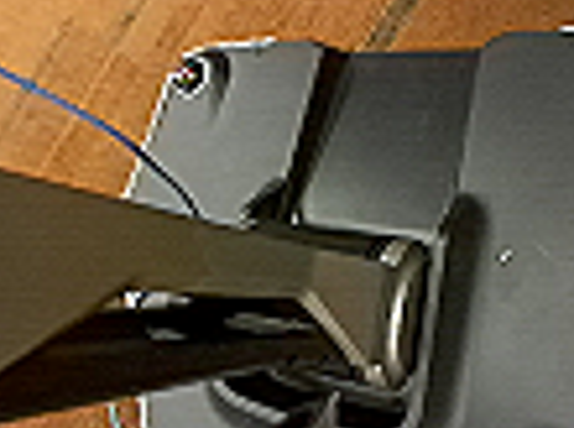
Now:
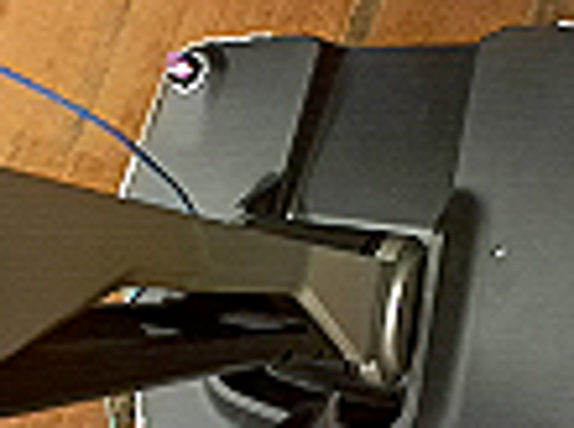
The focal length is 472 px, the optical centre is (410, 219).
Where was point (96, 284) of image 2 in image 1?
on the gripper
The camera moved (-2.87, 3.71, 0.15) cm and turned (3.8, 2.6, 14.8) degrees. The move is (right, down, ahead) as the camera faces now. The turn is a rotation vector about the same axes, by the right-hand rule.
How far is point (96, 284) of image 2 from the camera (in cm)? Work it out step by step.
In image 1: it moves with the camera, so can't triangulate
Depth by eye ≈ 17.1 cm
